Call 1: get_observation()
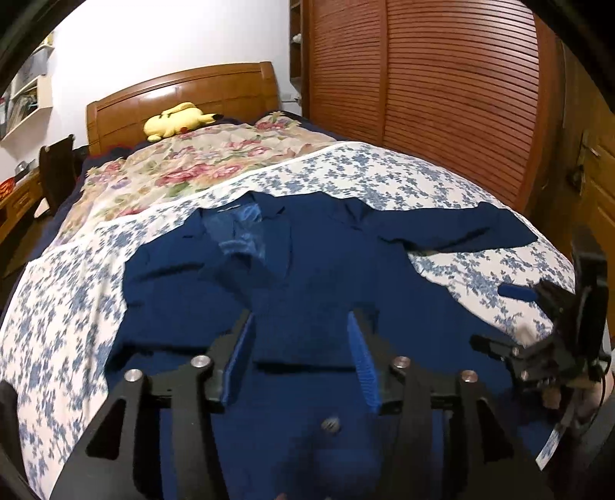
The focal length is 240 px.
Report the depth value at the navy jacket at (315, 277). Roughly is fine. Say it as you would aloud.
thirty-three centimetres
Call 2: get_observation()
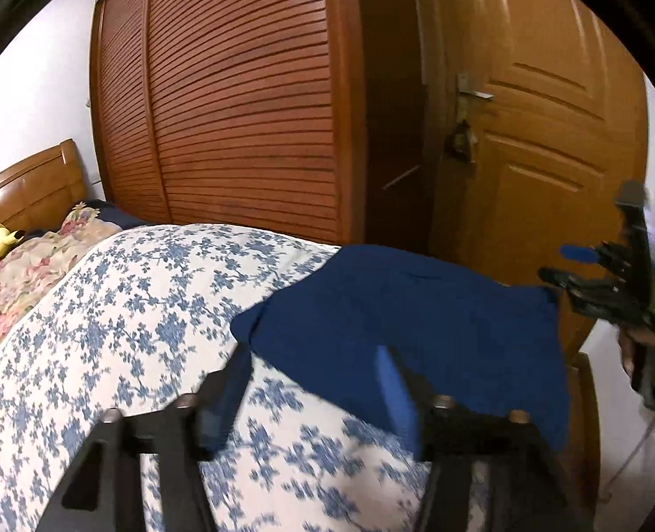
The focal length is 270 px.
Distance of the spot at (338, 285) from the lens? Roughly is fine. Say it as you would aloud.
thirty-two centimetres
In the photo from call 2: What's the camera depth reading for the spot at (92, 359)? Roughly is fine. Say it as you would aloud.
twenty-nine centimetres
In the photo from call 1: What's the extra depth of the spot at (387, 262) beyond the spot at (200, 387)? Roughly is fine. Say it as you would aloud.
twenty-eight centimetres
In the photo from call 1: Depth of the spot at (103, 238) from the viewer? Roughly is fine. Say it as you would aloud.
forty-four centimetres
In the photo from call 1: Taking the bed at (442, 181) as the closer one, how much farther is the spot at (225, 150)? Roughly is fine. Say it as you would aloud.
forty-four centimetres
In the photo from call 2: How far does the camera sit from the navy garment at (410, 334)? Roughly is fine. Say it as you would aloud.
twenty-five centimetres
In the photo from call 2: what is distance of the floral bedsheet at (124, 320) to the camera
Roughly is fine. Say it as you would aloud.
thirty-six centimetres
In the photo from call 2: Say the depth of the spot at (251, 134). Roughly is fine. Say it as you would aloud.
fifty-five centimetres
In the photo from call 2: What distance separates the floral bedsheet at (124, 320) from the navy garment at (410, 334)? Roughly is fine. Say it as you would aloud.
forty-four centimetres
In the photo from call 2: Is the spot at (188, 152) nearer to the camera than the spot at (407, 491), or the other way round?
the spot at (407, 491)
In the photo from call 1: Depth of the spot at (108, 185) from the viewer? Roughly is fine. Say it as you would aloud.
seventy-eight centimetres
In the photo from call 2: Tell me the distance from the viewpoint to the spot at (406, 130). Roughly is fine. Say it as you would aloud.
sixty-three centimetres
